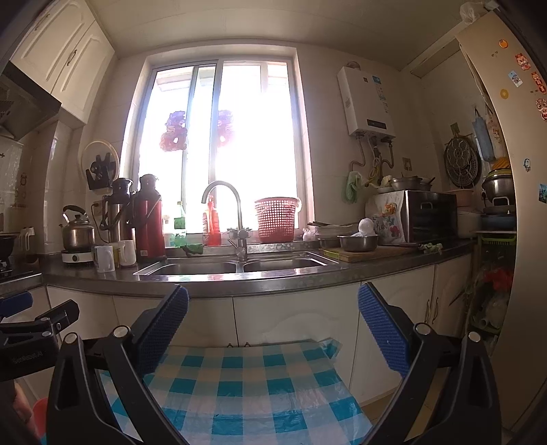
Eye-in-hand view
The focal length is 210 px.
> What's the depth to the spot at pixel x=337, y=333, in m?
0.614 meters.
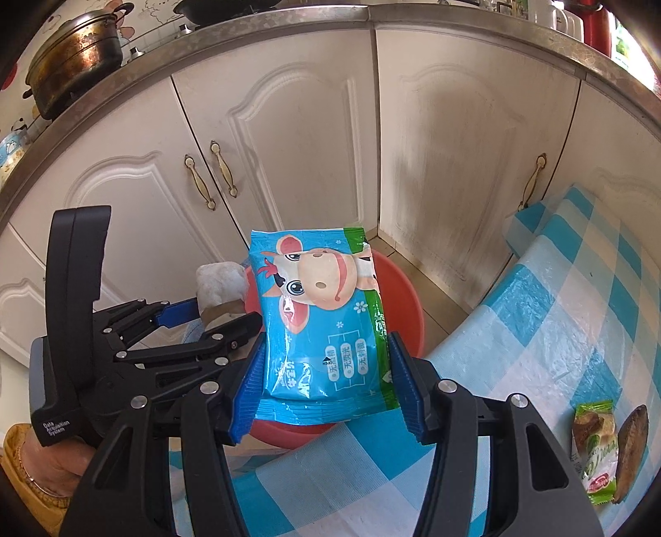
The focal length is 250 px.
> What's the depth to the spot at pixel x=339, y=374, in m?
0.106 meters.
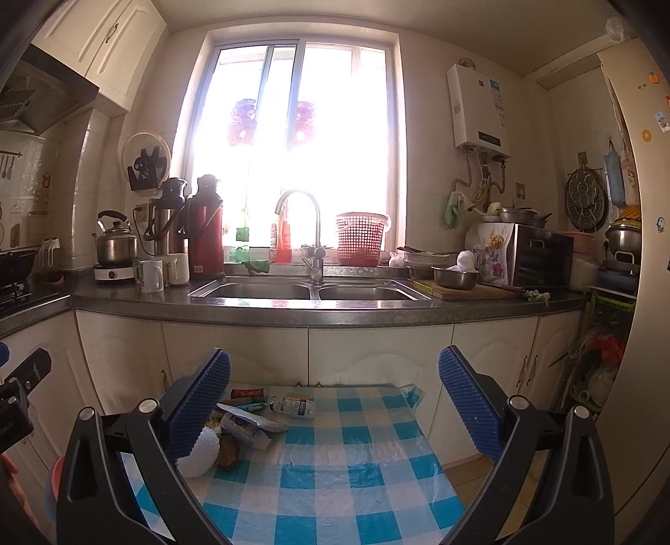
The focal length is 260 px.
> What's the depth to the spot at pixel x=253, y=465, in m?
0.337 meters.
